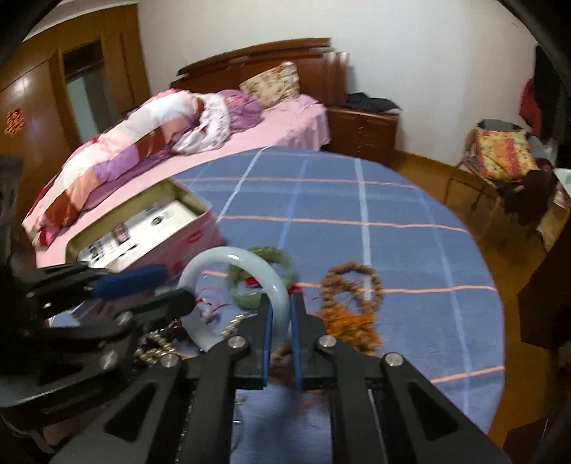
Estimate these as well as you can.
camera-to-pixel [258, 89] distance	137 centimetres
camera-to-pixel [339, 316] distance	16 centimetres
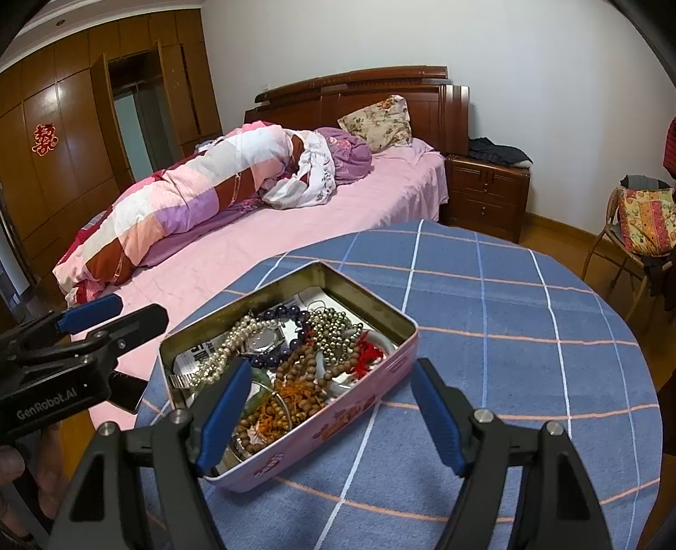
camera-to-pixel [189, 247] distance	81 centimetres
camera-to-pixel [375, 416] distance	19 centimetres
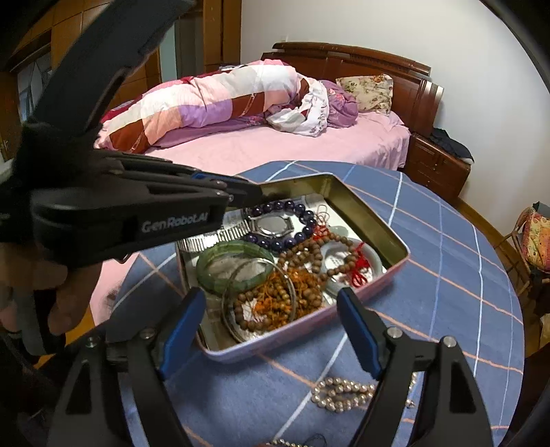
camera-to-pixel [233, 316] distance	17 centimetres
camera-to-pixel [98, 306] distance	31 centimetres
